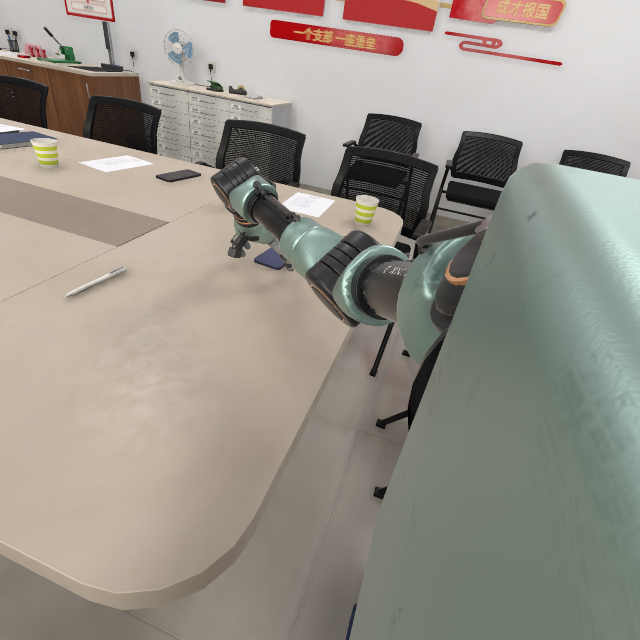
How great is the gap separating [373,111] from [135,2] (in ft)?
7.716

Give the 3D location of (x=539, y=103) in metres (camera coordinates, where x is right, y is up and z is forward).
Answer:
(1.632, 1.610, 2.893)

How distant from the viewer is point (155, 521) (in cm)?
42.0

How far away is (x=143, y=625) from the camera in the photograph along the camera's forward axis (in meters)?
0.941

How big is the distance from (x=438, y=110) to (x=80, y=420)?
3.421m

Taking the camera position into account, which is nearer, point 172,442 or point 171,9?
point 172,442

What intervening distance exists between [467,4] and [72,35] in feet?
11.989

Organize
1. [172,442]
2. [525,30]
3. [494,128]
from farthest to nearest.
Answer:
[494,128] → [525,30] → [172,442]

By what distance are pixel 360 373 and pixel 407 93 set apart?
2.517 m

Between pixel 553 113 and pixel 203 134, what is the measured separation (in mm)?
2812

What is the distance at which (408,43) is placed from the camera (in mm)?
2968

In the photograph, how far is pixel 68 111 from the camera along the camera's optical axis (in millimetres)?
3556

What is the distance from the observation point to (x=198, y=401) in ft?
1.855

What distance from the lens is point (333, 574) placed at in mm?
1088

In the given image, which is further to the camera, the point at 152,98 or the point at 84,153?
the point at 152,98

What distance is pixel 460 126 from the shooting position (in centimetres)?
312.9

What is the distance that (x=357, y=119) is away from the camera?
334.8 centimetres

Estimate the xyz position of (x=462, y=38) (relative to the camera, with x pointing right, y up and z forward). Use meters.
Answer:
(1.043, 2.061, 2.849)

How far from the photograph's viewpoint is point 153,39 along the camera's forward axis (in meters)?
3.567

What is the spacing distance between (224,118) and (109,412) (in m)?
3.351

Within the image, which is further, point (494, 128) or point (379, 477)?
point (494, 128)

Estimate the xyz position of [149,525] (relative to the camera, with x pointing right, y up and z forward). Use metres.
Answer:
(-0.182, -0.220, 0.416)

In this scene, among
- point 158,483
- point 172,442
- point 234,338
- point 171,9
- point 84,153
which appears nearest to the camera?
point 158,483
